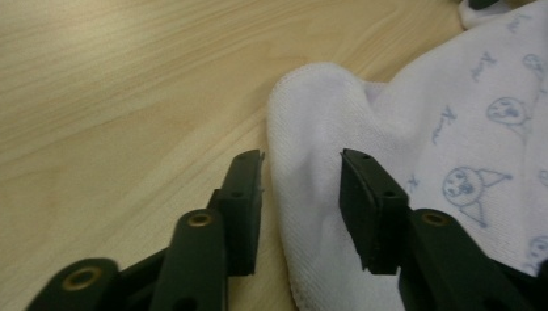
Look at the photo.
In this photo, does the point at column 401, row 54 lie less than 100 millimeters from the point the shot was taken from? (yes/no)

no

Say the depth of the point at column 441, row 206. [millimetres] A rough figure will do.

140

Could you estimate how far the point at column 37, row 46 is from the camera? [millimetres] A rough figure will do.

133

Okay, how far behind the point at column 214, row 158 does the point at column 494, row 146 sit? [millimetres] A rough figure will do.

36

